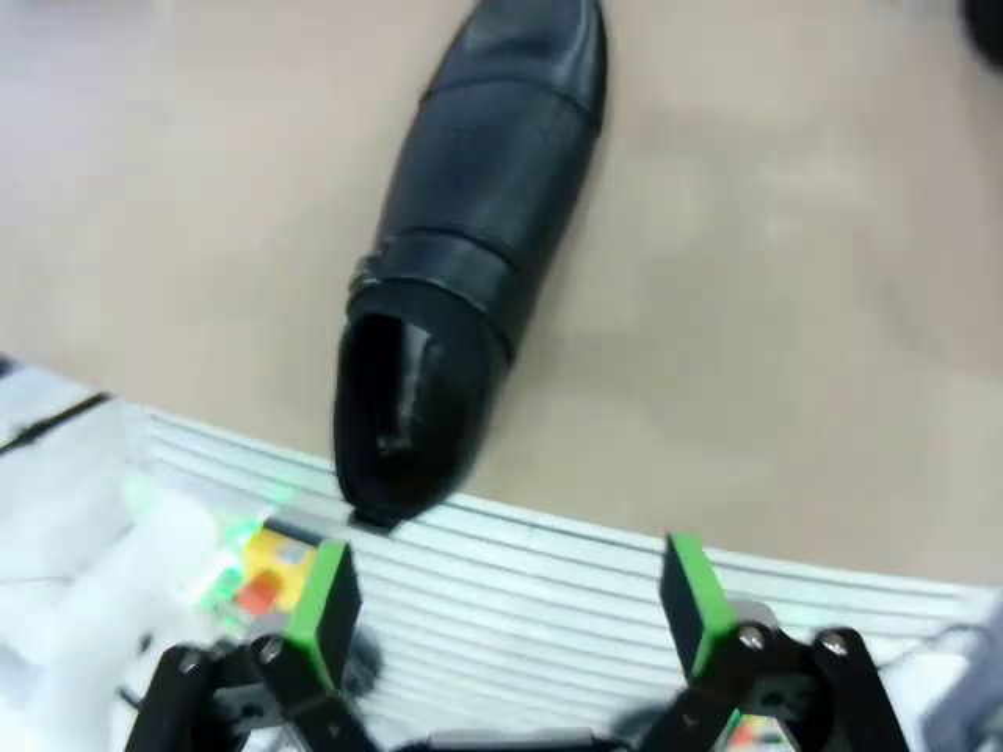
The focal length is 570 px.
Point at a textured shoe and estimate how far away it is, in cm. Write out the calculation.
Pixel: (492, 163)
Edge pixels: (381, 222), (539, 283)
Size in the image = √((539 − 381)² + (283 − 222)²) = 169 px
True size ≈ 7.1 cm
Distance from the camera = focal length × true size ÷ size in the image = 570 × 7.1 ÷ 169 = 23.9 cm
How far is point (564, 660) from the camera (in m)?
0.568
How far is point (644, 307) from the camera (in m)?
0.282
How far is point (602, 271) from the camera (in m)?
0.280
